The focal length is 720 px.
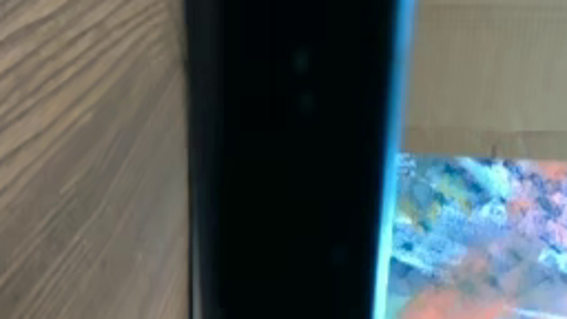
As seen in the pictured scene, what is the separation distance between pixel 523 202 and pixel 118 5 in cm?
76.1

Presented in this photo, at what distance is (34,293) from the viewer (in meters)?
0.252

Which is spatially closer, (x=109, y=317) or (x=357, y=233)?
(x=357, y=233)

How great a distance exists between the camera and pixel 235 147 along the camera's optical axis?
48mm

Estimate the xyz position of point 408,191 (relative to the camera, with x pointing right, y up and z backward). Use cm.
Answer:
(16.9, -4.4, -97.1)

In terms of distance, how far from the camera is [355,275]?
0.169ft

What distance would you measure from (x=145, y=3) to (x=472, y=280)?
803mm

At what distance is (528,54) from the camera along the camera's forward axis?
2.753 feet

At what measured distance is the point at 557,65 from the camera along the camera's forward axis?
0.841 meters

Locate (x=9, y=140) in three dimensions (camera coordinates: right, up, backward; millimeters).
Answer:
(-88, 6, -234)

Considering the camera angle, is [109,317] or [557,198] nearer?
[109,317]

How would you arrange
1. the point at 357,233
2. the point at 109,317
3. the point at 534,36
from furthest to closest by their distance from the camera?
the point at 534,36 > the point at 109,317 > the point at 357,233

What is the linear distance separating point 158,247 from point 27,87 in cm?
14.9

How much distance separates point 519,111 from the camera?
876mm

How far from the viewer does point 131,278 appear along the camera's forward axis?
13.30 inches

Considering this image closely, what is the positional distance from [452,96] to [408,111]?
0.057 meters

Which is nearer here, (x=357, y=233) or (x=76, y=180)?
(x=357, y=233)

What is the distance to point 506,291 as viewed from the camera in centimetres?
102.6

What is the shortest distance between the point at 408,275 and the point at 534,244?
18.1cm

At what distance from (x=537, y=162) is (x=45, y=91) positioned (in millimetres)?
784

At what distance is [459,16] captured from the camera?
832mm

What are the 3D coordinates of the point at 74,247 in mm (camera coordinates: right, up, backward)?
(-81, -34, -281)

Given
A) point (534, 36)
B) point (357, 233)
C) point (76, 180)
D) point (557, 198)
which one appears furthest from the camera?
point (557, 198)
